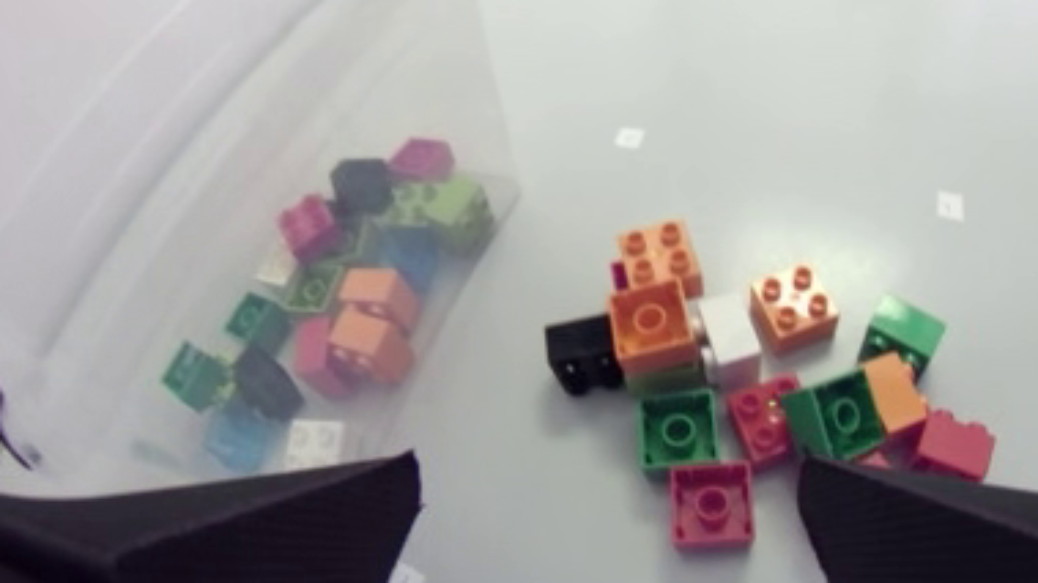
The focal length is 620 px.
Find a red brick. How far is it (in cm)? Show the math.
Location: (713, 513)
Endpoints: (672, 509), (752, 504)
Size in the image = sqrt((752 - 672)**2 + (509 - 504)**2) = 80 px
Physical size ~ 3.2 cm
Distance from the camera = focal length * physical size / size in the image = 620 * 3.2 / 80 = 24.8 cm
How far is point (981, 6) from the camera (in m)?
0.40
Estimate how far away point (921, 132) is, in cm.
33.6
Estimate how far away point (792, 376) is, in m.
0.25
